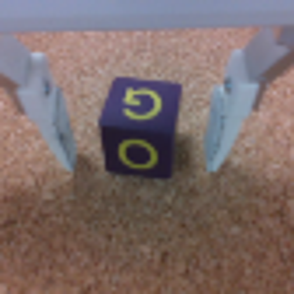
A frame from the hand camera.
I'm curious how long the purple block is.
[1] 9.3 cm
[2] 4.4 cm
[2] 4.4 cm
Can you estimate how wide the purple block actually is?
[1] 1.6 cm
[2] 6.1 cm
[3] 3.1 cm
[4] 11.9 cm
[3] 3.1 cm
Please tell me the depth of the purple block as seen from the camera.
[1] 16.3 cm
[2] 24.7 cm
[1] 16.3 cm
